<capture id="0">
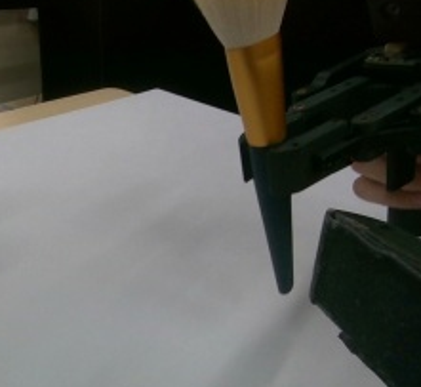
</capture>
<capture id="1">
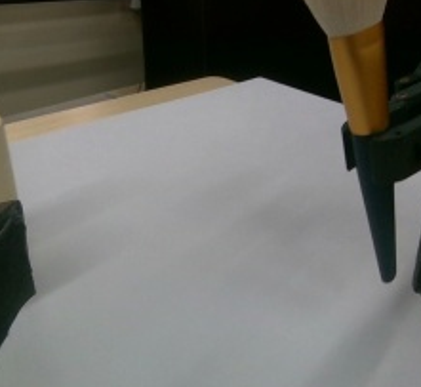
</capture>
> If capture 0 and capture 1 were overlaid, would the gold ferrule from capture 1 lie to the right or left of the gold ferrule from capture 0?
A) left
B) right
B
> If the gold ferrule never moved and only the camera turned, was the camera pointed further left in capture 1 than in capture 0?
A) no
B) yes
B
